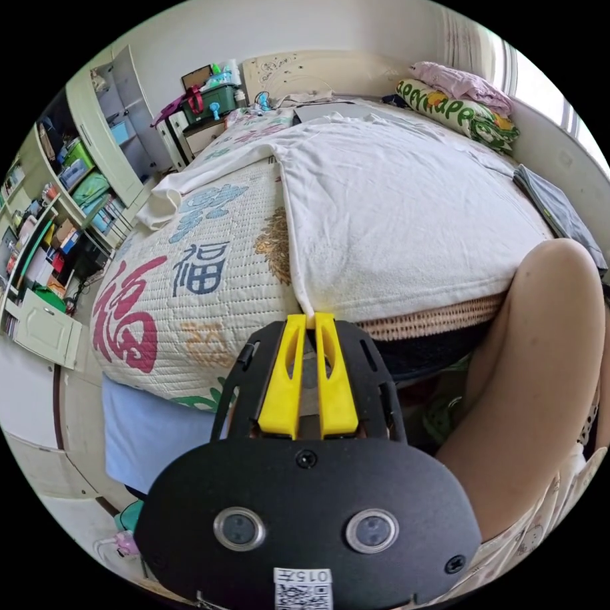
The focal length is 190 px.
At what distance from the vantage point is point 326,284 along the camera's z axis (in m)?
0.263

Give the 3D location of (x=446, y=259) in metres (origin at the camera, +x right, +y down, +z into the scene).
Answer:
(0.234, -0.078, 0.252)

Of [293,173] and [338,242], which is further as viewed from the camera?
[293,173]

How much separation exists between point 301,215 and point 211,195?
36.1 centimetres

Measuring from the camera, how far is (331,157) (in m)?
0.433

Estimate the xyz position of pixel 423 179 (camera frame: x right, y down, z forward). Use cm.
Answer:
(29.1, -31.9, 35.1)

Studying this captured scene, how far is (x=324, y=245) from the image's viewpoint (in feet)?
0.945

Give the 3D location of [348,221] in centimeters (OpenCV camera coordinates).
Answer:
(7.6, -14.6, 30.7)

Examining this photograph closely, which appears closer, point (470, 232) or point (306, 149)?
point (470, 232)

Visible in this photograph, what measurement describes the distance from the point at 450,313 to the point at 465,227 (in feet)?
0.640

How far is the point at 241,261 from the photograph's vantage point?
310 millimetres

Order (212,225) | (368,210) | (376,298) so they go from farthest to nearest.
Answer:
1. (212,225)
2. (368,210)
3. (376,298)

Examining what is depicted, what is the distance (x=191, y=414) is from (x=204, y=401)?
108 mm

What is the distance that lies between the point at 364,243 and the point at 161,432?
0.666 metres

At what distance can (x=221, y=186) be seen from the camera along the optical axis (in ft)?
1.631

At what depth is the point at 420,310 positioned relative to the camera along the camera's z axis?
0.246 metres

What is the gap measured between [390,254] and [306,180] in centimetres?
28.3

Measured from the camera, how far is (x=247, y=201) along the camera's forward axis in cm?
41.9

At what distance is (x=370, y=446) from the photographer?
0.047 m

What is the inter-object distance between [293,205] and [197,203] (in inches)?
13.45

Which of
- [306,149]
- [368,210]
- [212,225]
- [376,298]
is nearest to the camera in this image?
[376,298]

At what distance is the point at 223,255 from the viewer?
32.8 centimetres

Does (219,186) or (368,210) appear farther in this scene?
(219,186)
